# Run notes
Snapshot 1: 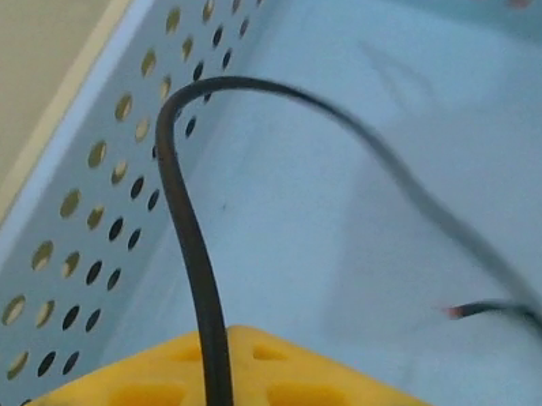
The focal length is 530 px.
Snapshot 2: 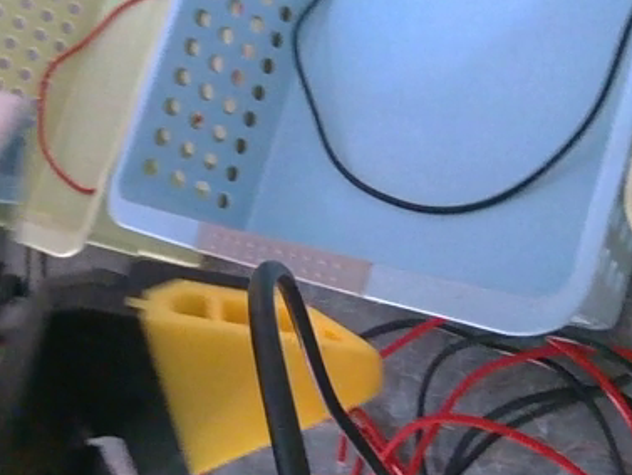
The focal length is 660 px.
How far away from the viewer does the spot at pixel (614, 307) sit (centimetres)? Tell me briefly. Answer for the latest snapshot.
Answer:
22 centimetres from the camera.
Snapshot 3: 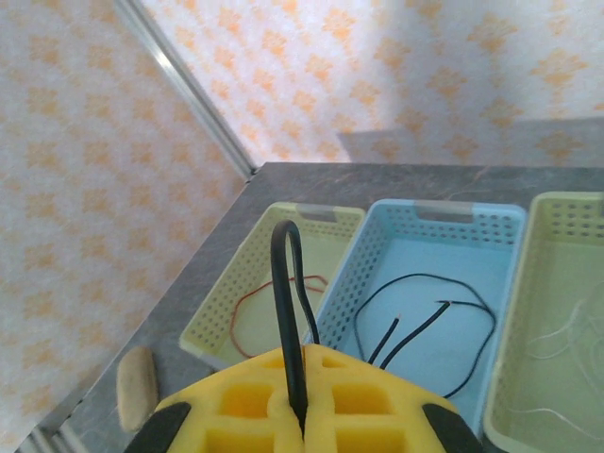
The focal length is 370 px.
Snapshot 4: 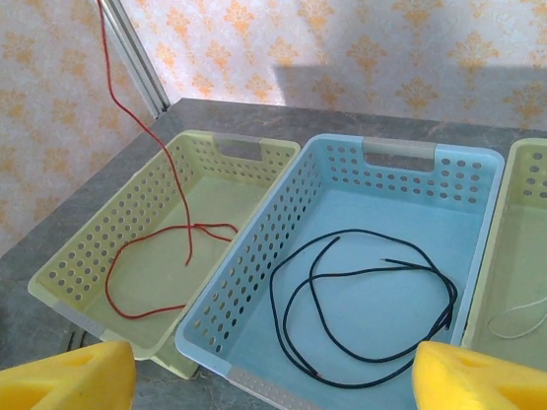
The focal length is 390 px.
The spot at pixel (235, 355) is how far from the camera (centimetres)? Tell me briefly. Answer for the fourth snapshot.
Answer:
Looks like 38 centimetres.
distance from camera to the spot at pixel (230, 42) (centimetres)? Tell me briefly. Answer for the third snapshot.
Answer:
Close to 71 centimetres.
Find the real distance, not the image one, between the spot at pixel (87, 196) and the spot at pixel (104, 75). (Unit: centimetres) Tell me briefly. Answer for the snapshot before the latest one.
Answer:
About 24 centimetres apart.
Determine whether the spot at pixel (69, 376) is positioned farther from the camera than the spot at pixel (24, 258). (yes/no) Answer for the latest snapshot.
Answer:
no
